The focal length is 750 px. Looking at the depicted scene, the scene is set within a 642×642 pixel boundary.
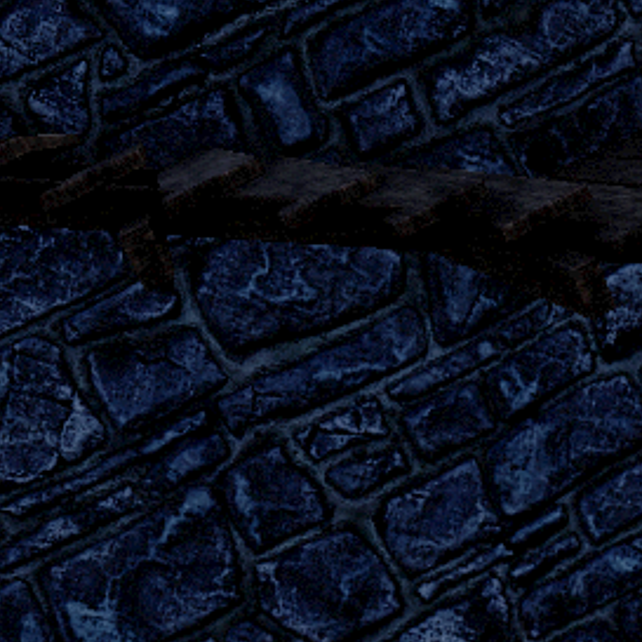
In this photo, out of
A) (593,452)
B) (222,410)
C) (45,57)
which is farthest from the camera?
(593,452)

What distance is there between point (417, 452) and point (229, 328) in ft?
4.75

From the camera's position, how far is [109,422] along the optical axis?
4.46 m

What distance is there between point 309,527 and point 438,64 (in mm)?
2937

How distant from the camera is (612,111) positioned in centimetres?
470

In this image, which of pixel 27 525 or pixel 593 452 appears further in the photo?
pixel 593 452

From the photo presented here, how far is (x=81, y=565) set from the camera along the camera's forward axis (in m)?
4.64

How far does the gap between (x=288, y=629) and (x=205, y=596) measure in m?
0.58

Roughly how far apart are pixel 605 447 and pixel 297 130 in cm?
290

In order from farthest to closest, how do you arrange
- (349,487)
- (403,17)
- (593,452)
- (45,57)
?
(593,452) > (349,487) > (403,17) > (45,57)

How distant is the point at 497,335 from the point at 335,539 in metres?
1.62

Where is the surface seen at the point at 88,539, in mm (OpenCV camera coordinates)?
(-1394, 1250, 4612)

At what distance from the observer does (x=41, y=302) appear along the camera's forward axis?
4201mm

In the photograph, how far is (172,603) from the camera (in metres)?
4.83

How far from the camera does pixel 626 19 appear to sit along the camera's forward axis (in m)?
4.57

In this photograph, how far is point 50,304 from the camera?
166 inches

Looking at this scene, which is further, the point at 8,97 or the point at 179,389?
the point at 179,389

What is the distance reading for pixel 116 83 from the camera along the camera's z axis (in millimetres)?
3986

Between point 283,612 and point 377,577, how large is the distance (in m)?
0.63

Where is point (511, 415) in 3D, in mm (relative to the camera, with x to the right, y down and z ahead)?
(1183, 548, 5047)

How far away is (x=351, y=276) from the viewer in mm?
4581

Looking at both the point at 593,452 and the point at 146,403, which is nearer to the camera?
the point at 146,403

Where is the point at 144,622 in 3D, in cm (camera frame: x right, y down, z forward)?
(-109, 176, 482)
